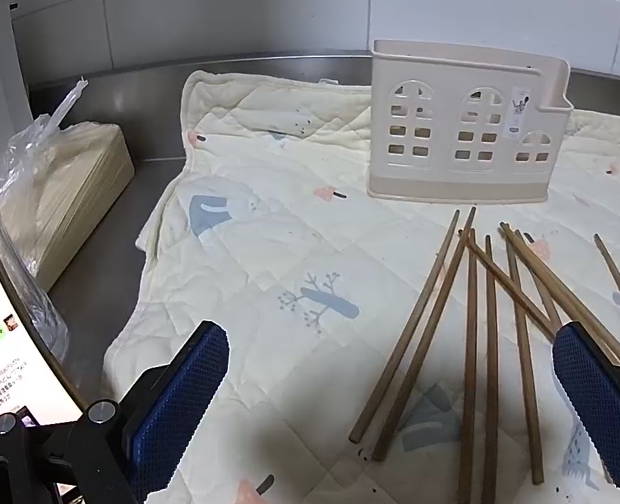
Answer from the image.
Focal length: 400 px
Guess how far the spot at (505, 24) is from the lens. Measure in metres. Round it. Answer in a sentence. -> From the viewpoint of this photo, the spot at (505, 24) is 0.35 m away.
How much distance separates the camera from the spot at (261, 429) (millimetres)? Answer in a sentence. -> The spot at (261, 429) has a depth from the camera of 211 mm.
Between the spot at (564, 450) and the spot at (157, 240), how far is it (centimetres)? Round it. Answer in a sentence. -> The spot at (564, 450) lies at a distance from the spot at (157, 240) of about 33 cm.
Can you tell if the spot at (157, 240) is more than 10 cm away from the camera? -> yes
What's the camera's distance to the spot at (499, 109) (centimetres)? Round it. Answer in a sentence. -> In camera coordinates, the spot at (499, 109) has a depth of 29 cm.
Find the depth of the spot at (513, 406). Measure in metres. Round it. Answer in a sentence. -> The range from the camera to the spot at (513, 406) is 0.20 m.
